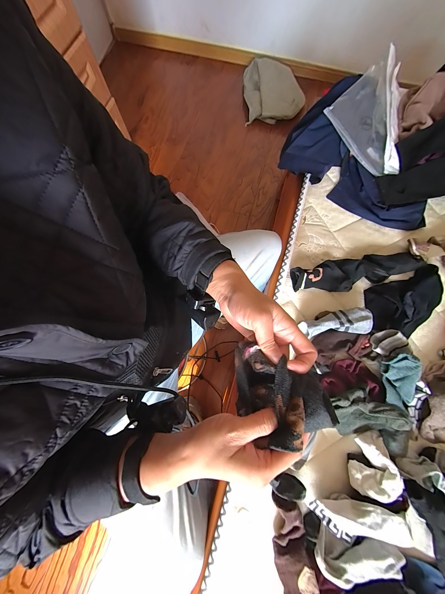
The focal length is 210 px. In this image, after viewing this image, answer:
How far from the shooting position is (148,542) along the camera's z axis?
0.763 m

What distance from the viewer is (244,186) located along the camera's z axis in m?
1.188

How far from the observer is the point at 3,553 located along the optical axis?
197 millimetres

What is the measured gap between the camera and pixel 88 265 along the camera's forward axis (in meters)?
0.181

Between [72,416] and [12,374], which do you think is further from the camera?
[72,416]

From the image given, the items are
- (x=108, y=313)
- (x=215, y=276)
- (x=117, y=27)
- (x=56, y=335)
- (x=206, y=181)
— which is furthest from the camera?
(x=117, y=27)

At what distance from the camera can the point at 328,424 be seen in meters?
0.192

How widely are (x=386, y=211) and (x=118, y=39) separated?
6.534 ft

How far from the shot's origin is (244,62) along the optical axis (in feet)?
4.408

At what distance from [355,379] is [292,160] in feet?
2.138

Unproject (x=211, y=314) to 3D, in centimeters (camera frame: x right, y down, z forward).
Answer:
(-1.5, 2.5, 30.3)

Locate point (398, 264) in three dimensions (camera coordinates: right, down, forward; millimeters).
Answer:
(440, -81, 531)

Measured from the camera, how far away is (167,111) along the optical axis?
1.274 m

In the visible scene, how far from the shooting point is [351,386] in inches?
17.85

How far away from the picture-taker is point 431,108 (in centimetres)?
56.8

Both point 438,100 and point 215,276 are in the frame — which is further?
point 438,100

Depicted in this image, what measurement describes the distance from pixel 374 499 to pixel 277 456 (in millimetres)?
373

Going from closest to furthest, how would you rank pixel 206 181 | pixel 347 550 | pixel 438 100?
pixel 347 550
pixel 438 100
pixel 206 181

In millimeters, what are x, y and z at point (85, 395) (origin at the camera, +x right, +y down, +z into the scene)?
(-141, 101, 218)

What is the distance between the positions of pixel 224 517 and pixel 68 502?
0.345 m

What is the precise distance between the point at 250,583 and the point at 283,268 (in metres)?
0.647

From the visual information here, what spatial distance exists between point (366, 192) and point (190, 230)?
0.572m

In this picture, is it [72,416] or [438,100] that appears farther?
[438,100]
